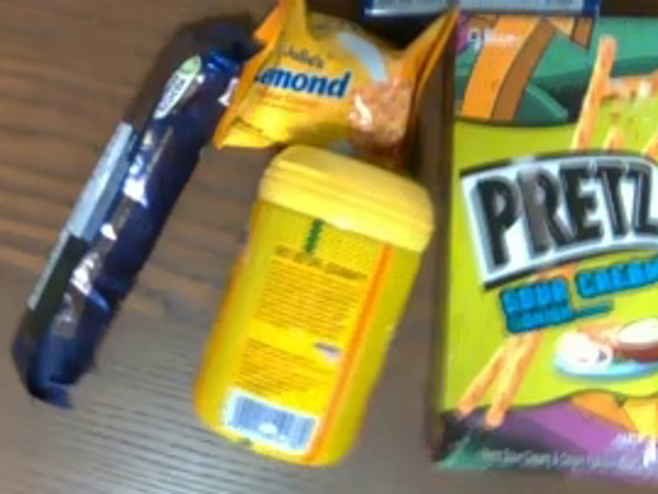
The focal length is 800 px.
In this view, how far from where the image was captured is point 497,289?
0.262 meters

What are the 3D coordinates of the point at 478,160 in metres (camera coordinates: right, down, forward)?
(0.048, -0.028, 0.265)

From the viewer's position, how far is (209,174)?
11.40 inches

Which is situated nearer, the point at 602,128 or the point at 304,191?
the point at 304,191

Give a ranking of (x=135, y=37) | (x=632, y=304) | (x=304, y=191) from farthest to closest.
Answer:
(x=135, y=37)
(x=632, y=304)
(x=304, y=191)

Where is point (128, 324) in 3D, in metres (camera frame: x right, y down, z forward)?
(-0.075, 0.029, 0.290)

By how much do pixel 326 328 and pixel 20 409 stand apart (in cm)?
13.2

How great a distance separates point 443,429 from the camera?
26.8 cm

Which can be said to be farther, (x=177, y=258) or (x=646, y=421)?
(x=177, y=258)

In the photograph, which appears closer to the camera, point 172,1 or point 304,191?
point 304,191

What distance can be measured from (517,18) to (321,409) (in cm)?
14.2

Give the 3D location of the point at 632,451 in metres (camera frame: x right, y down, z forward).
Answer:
(0.098, 0.067, 0.265)

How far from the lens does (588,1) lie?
269 millimetres

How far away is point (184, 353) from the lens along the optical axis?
0.953 ft

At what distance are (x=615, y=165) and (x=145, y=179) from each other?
15.3 centimetres

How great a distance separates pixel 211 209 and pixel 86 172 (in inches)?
1.90

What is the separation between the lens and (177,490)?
292mm

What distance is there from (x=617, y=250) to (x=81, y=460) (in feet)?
0.667

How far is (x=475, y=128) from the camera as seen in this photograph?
0.872 feet

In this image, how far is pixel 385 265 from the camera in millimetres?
242

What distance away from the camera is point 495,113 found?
26.6cm

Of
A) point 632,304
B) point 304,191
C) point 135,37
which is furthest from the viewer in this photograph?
point 135,37

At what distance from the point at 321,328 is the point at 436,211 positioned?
0.074m
